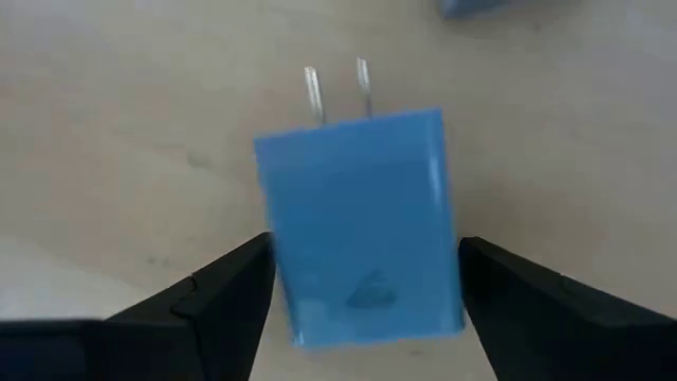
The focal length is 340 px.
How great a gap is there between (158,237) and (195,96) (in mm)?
51

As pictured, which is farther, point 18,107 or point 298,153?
point 18,107

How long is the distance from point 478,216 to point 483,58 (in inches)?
1.89

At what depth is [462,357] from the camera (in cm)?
11.6

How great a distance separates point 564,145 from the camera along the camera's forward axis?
103mm

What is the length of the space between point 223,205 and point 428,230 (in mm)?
68

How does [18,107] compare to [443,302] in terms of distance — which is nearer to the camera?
[443,302]

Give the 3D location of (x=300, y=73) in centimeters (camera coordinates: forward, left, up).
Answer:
(10.7, 1.1, 3.6)

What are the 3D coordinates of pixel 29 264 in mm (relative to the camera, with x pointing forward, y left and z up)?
(126, 114, -28)

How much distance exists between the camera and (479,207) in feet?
0.35

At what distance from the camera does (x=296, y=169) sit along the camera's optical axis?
0.289ft

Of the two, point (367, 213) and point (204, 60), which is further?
point (204, 60)

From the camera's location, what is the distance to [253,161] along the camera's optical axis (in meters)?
0.11

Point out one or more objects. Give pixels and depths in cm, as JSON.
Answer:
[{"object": "blue charger", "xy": [360, 229], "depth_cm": 8.9}]

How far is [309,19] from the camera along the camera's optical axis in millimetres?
105

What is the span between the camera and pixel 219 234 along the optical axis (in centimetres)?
11.8

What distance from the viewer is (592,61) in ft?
0.33

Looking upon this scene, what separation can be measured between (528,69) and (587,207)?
0.152 ft
